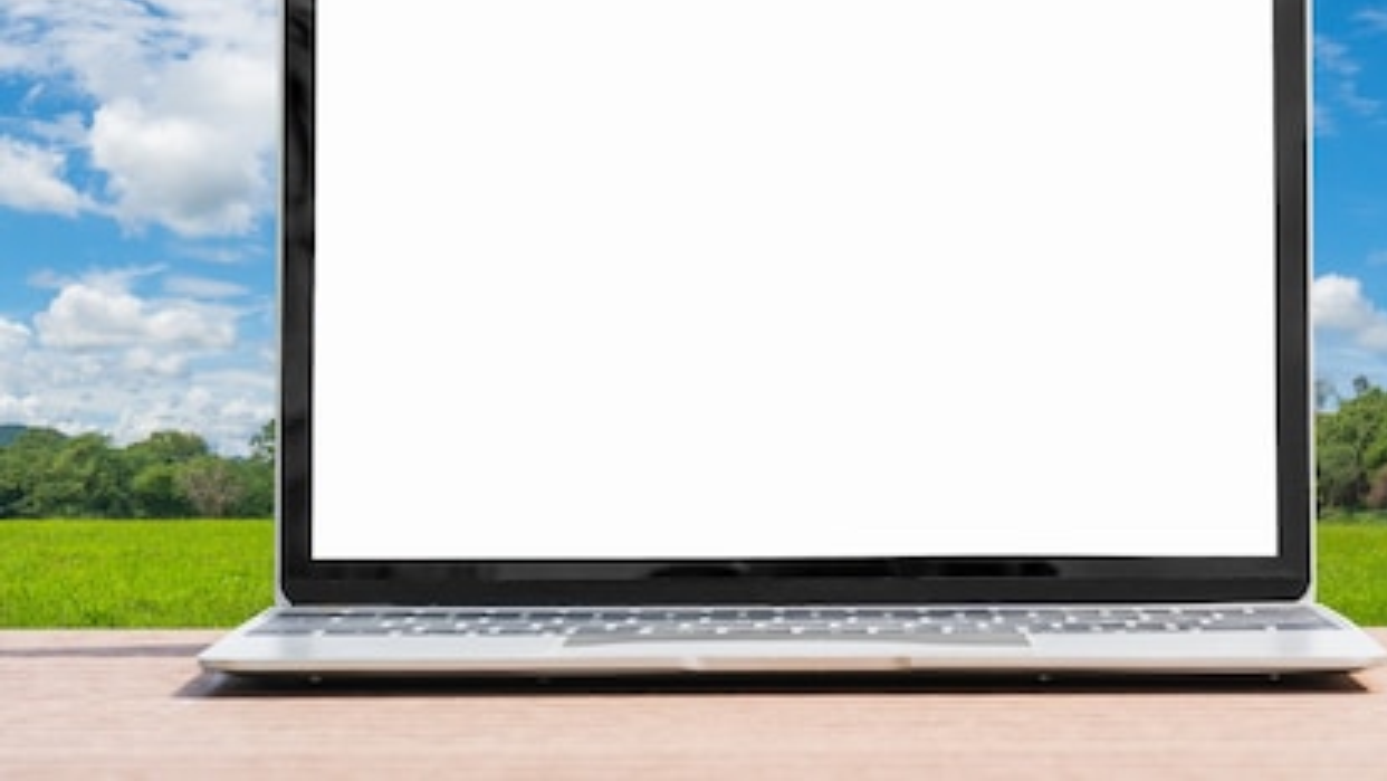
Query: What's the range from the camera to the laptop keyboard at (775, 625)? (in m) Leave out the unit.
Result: 0.890
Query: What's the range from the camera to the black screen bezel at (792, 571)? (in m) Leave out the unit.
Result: 0.938
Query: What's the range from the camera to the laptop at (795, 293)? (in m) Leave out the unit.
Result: 0.953
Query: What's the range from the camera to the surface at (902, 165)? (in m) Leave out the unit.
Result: 0.959
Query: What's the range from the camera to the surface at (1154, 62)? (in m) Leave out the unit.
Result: 0.960
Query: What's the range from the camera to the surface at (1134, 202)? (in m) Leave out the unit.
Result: 0.957
